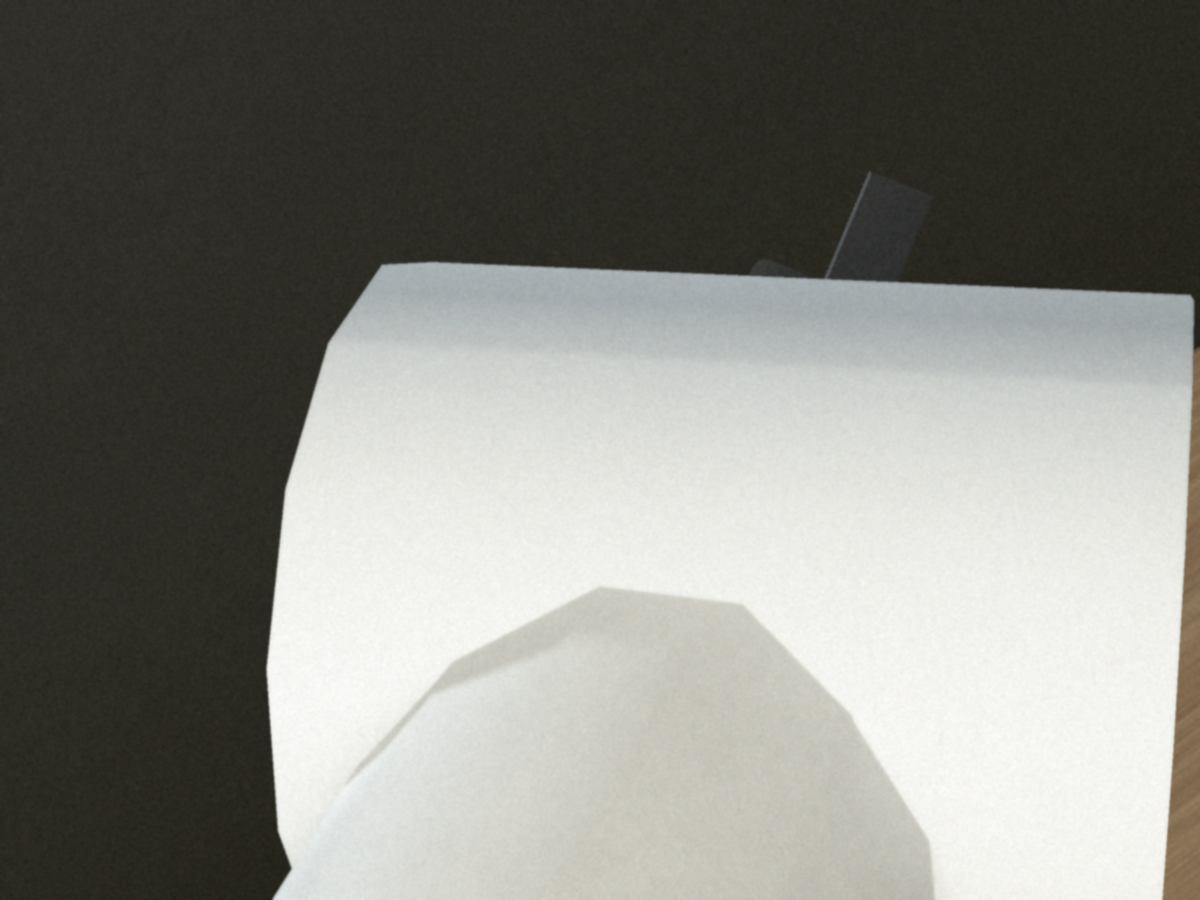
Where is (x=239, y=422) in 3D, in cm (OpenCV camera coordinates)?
(-15.2, -1.2, 93.6)

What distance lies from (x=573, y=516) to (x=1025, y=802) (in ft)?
0.151

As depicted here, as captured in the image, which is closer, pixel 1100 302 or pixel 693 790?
pixel 693 790

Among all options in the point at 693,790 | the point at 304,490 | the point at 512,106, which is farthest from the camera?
the point at 512,106

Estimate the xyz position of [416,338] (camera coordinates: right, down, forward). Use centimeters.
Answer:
(-1.7, -1.1, 21.1)

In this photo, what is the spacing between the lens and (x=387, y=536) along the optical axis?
0.200 metres

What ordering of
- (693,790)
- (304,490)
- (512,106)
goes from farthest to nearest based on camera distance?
(512,106) → (304,490) → (693,790)

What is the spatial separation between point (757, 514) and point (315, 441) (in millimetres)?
42

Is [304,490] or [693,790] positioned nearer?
[693,790]

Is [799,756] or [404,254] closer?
[799,756]

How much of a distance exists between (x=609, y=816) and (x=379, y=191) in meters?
0.733

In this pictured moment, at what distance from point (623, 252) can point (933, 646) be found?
2.712 ft

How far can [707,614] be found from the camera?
19.2 centimetres

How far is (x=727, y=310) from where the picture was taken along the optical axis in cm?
21.1

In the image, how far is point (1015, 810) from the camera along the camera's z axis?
0.616 feet

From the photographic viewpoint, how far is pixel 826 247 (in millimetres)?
1098

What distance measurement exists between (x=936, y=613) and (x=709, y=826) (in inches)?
1.10

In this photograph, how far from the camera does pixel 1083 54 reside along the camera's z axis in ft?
3.653

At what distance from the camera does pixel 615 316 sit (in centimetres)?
21.2

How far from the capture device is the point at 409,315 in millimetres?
215

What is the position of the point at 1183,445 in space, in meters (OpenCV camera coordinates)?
(0.050, 0.000, 0.190)

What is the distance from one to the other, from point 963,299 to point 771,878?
6.2 centimetres

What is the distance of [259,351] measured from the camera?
35.96 inches
